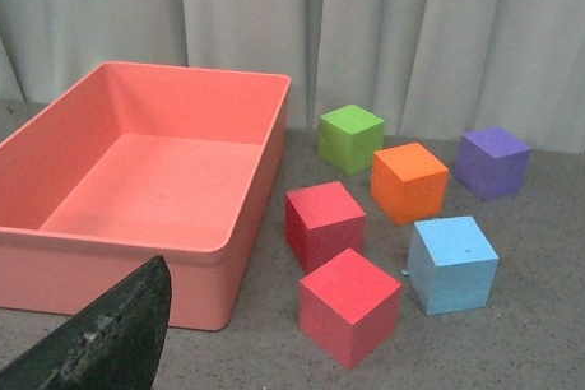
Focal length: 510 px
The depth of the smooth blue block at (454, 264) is forty-three centimetres.
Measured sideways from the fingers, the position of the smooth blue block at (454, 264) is nine centimetres right.
